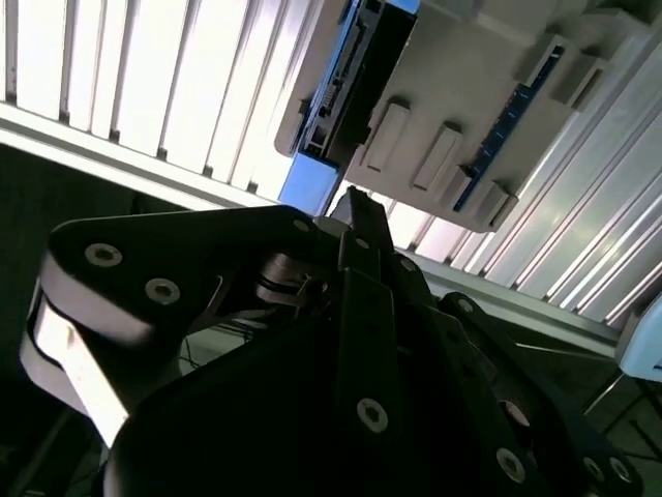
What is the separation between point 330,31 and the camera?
289 mm

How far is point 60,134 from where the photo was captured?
335 mm

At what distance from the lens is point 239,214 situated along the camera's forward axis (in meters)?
0.106

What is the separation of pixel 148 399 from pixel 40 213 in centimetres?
153.1

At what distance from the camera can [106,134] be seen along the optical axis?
33.5 cm

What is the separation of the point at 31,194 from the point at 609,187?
148.7 cm

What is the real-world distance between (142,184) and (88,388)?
1.045ft

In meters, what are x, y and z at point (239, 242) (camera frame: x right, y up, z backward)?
(-0.021, 0.001, -0.097)

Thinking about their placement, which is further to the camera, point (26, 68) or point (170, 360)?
point (26, 68)

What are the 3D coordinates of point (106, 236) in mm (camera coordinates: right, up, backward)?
(-44, 2, -79)

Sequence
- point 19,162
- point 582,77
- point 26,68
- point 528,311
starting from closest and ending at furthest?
point 582,77 → point 26,68 → point 528,311 → point 19,162

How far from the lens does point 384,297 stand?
0.097 m

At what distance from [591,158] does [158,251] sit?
0.372 meters

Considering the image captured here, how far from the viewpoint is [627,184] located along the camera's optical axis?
0.354 meters

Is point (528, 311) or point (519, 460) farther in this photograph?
point (528, 311)

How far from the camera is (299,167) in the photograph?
18.3 cm

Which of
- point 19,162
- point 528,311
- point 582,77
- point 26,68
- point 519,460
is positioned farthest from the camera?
point 19,162

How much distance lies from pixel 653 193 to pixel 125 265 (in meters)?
0.433

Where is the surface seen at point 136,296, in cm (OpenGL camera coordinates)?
(-3.4, -0.9, -7.1)

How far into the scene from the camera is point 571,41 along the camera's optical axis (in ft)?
0.953

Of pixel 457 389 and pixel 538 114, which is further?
pixel 538 114

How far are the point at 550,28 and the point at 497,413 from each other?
12.12 inches

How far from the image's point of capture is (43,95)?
0.319 meters
